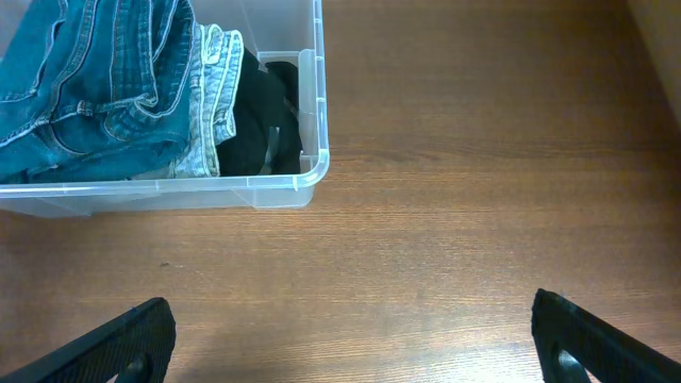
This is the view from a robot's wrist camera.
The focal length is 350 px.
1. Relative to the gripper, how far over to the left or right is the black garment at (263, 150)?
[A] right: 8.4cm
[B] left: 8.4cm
[B] left: 8.4cm
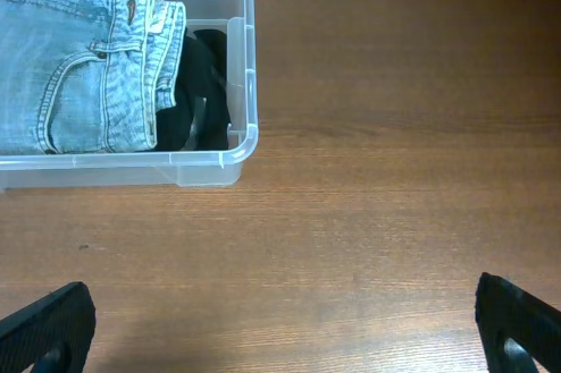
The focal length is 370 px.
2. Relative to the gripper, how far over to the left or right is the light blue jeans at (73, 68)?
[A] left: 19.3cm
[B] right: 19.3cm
[A] left: 19.3cm
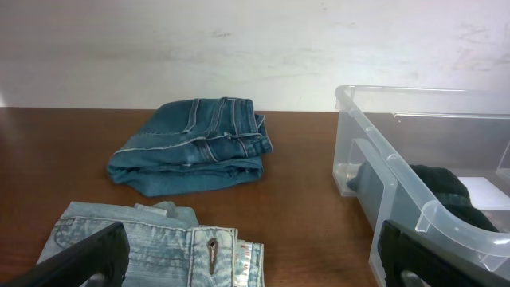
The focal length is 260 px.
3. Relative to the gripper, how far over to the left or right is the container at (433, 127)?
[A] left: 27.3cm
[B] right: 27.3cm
[B] right: 27.3cm
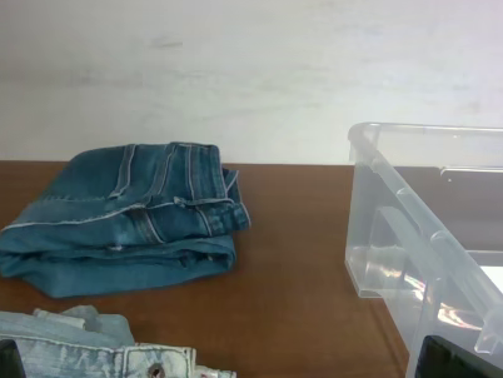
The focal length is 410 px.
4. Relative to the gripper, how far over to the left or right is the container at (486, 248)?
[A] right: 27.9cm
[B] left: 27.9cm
[A] right: 27.9cm
